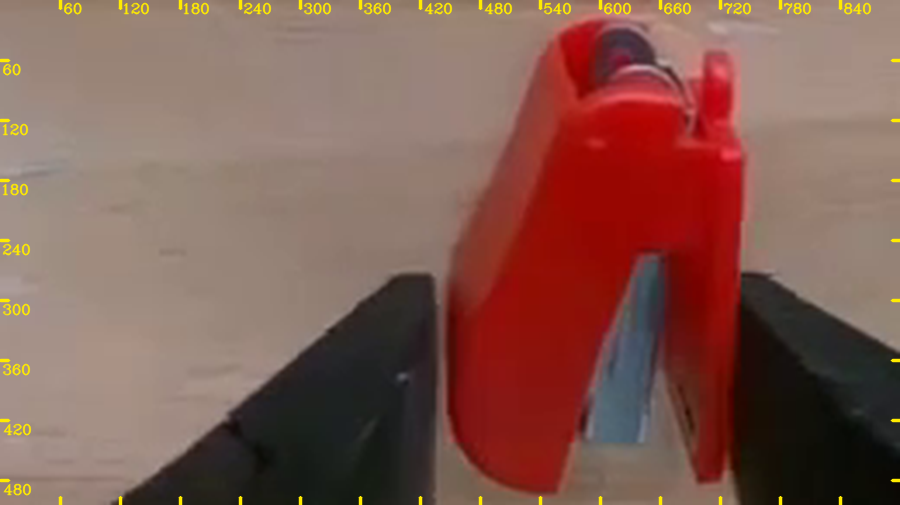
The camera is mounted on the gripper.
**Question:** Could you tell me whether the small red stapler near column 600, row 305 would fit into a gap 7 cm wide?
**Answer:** yes

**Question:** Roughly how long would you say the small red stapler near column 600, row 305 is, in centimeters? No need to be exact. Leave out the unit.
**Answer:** 4

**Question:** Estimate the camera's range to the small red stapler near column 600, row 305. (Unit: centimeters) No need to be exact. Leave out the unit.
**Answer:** 10

